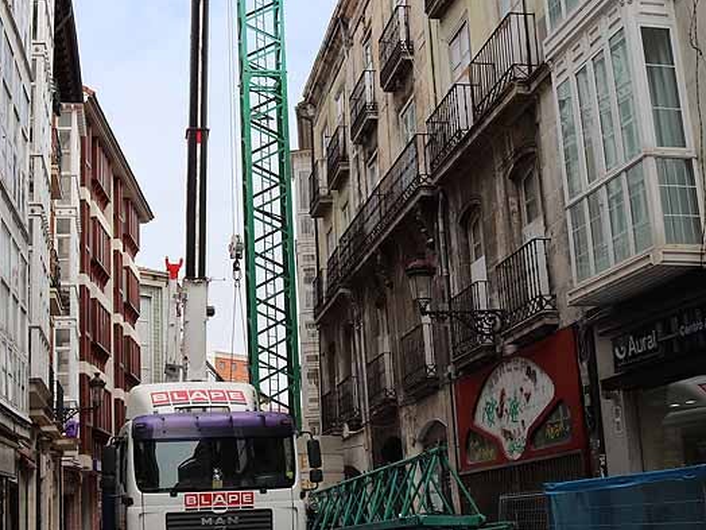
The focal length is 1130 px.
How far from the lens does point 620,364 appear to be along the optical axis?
15.5 metres

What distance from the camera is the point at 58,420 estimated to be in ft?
101

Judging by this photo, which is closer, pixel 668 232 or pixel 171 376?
pixel 668 232

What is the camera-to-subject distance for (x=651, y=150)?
545 inches

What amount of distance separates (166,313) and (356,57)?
36351 mm

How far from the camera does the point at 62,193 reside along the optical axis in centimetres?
3629

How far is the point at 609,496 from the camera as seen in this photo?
9202 millimetres

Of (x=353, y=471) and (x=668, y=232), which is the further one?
(x=353, y=471)

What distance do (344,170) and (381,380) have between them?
25.7ft

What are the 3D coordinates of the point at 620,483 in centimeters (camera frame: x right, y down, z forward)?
(207, 169, 896)

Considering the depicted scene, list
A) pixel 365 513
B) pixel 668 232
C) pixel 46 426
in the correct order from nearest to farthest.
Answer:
pixel 668 232 → pixel 365 513 → pixel 46 426

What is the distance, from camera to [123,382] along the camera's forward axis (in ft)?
173

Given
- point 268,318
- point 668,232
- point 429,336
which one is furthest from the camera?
point 268,318

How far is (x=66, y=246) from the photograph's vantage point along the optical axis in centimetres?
3706

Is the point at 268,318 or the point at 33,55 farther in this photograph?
the point at 268,318

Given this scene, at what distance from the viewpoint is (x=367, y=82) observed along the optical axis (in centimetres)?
2946

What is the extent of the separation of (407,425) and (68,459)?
691 inches

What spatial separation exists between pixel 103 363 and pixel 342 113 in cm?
1833

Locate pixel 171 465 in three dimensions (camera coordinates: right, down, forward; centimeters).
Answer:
(-256, 283, 1588)

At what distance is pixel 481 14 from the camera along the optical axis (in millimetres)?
20966

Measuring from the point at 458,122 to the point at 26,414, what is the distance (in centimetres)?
1081

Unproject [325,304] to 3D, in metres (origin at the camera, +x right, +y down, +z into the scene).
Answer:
(-0.85, 1.18, 34.34)

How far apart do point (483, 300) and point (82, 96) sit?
77.4 feet
